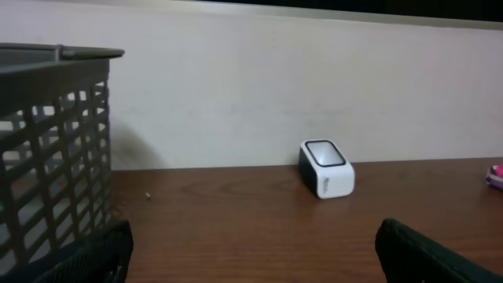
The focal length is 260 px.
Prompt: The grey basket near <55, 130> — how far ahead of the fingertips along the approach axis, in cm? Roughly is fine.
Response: ~14 centimetres

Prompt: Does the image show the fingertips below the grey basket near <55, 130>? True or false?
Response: true

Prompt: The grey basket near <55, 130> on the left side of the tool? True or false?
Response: true

